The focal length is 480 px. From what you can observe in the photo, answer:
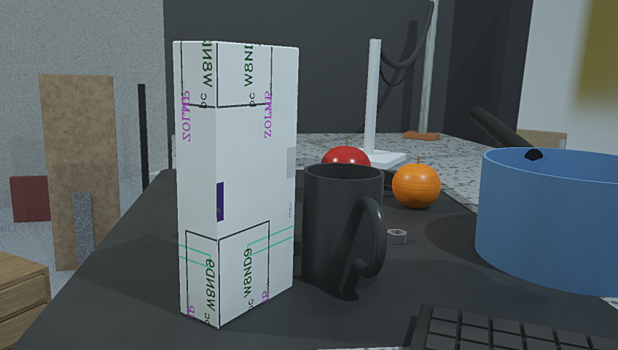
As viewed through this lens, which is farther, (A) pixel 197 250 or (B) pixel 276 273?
(B) pixel 276 273

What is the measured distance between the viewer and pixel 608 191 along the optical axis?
371 mm

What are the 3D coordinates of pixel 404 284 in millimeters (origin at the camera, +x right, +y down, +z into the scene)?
(80, 92, 401)

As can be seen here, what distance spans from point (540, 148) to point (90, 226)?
246.5cm

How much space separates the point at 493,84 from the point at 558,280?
1.162 m

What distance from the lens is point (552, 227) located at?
394 mm

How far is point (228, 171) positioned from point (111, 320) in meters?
0.135

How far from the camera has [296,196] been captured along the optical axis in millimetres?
656

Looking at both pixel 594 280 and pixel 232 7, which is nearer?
pixel 594 280

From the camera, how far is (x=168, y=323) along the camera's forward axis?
33.0 cm

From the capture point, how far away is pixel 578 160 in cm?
52.1

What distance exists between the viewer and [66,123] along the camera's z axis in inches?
95.28

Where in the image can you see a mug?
(342, 226)

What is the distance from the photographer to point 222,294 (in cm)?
32.2

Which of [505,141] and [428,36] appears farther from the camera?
[428,36]

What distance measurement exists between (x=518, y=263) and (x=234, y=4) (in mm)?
931

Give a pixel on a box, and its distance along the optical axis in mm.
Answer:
(234,174), 313 mm

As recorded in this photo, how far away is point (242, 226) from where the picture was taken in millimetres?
328

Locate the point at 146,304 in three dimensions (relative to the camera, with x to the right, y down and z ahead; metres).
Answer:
(-0.120, 0.095, 0.355)

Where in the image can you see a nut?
(396, 236)
